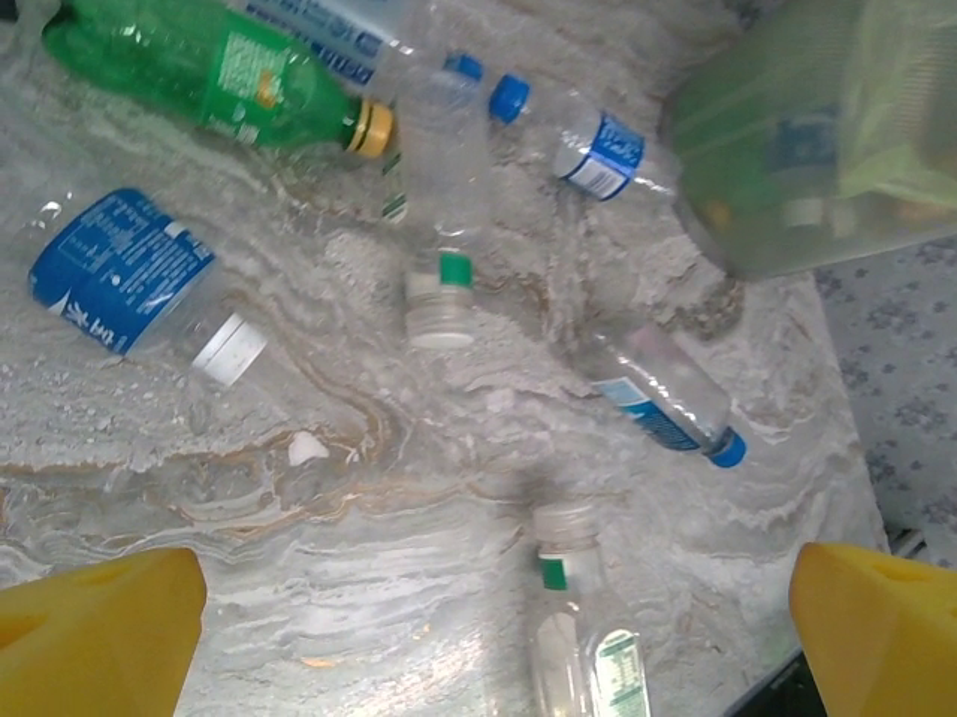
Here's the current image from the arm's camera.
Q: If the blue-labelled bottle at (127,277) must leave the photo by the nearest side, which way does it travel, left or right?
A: Left
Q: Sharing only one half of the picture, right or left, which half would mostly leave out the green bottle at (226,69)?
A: Right
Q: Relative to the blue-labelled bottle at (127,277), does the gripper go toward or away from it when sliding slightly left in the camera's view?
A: Toward
